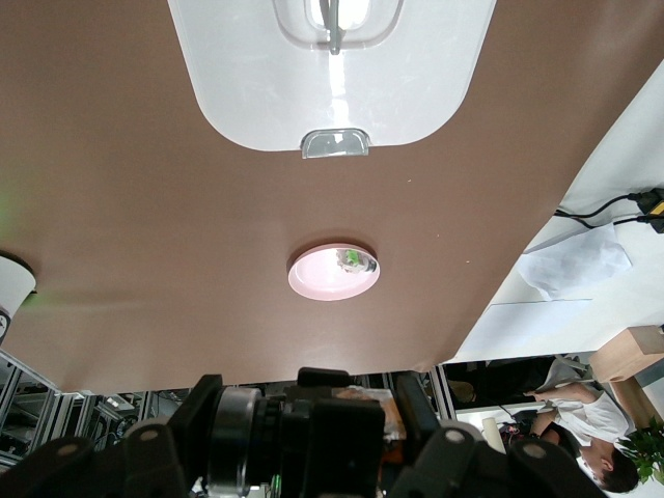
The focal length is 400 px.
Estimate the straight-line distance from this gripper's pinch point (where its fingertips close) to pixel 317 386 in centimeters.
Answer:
1.9

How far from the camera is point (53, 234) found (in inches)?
25.97

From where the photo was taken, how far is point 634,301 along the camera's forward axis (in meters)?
1.113

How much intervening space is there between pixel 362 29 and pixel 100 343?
38.75 inches

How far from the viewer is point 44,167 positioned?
0.552 meters

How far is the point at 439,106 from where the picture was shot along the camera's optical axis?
14.28 inches

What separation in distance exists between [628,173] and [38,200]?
959 millimetres

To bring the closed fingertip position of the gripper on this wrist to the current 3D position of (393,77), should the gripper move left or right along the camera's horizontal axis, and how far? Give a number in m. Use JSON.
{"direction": "right", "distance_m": 0.059}

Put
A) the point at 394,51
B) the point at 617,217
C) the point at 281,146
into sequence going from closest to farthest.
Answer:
1. the point at 394,51
2. the point at 281,146
3. the point at 617,217

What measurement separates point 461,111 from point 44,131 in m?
0.545

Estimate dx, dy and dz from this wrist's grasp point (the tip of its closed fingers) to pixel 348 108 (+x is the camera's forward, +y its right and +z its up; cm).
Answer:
(19.0, 2.2, 19.0)

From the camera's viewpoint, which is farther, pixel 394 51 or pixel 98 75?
pixel 98 75

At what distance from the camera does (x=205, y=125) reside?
525 millimetres

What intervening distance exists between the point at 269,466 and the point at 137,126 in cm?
51.1

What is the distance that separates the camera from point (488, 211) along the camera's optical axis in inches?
28.40

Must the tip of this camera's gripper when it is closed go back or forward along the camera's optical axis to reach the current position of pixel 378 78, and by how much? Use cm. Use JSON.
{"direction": "forward", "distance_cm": 17.1}

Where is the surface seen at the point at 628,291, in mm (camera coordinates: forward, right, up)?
(1055, 775, -99)

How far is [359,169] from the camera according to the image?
61.3 centimetres

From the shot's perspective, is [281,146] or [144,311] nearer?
[281,146]

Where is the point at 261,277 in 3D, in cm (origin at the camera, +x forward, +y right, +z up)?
(82.0, -14.9, -4.9)

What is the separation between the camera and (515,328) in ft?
3.858

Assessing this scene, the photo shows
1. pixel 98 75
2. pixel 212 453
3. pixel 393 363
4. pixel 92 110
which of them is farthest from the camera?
pixel 393 363

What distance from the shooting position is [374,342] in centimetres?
114.0

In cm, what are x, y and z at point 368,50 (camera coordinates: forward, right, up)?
(31.6, 2.6, 16.0)

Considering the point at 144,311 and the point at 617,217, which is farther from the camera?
the point at 144,311

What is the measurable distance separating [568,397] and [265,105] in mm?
2296

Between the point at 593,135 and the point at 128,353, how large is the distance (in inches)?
43.91
